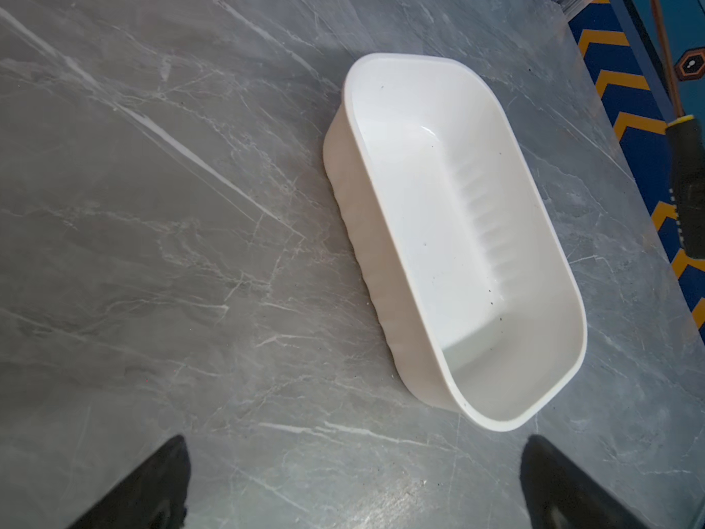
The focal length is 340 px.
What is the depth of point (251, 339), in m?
0.208
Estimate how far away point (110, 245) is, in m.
0.184
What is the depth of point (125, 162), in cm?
19.9
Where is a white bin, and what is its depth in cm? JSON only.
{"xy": [460, 256], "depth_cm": 31.5}
